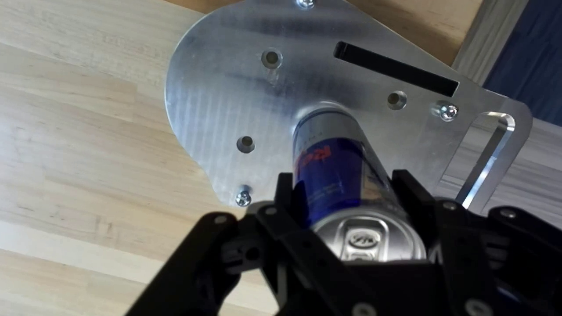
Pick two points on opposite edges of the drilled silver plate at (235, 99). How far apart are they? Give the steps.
Physical span ≈ 27.9 cm
Edge pixels: (165, 99), (527, 108)
Apparent span = √((527 − 165)² + (108 − 99)²) = 362 px
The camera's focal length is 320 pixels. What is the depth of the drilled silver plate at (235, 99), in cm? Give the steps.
Depth = focal length × physical span ÷ apparent span = 320 × 27.9 ÷ 362 = 24.7 cm
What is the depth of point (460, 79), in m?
0.240
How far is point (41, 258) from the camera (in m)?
0.322
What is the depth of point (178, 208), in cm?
30.1
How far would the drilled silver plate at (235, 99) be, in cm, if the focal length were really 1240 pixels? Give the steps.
Depth = focal length × physical span ÷ apparent span = 1240 × 27.9 ÷ 362 = 95.6 cm
